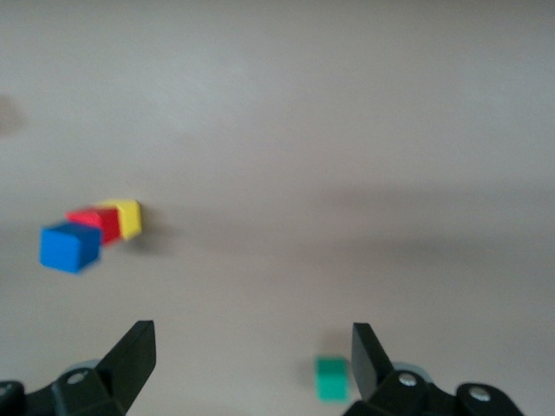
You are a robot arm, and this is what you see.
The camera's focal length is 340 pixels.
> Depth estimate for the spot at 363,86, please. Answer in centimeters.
47.2 cm
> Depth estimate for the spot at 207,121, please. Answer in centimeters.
50.4 cm
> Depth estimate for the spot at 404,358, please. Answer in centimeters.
56.2 cm
